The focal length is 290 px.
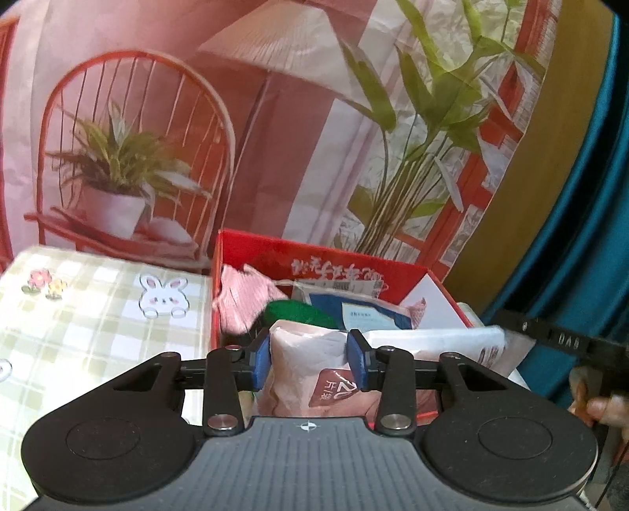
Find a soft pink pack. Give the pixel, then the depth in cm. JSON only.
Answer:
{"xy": [306, 365], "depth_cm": 13.7}

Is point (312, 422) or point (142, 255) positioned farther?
point (142, 255)

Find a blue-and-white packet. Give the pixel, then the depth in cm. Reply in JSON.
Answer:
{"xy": [354, 310], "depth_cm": 32.8}

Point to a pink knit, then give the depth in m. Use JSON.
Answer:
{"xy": [245, 296], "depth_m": 0.274}

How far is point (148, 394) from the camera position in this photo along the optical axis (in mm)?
64

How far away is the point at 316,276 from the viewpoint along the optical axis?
0.37 metres

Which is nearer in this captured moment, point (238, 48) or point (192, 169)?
point (238, 48)

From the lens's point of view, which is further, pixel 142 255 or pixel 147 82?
pixel 142 255

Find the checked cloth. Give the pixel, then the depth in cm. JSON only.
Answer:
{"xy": [78, 314], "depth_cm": 27.8}

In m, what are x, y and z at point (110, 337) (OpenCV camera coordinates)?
(-0.231, 0.085, 0.277)

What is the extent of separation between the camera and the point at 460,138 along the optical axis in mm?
437

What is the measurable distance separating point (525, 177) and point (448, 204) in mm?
236

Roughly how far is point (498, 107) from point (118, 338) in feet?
2.29

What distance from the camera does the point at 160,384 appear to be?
7.1cm

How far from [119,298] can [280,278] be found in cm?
21.9

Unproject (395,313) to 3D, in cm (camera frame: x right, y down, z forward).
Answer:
(11.3, 6.4, 37.0)

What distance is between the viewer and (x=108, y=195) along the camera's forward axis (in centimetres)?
42.2

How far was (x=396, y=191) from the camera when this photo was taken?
0.49 m

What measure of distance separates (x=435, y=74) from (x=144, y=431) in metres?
0.53

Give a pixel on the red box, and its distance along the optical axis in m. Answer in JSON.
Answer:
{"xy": [251, 243], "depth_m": 0.320}

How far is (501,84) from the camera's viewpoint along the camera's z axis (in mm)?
373

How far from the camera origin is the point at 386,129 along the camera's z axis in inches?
16.71
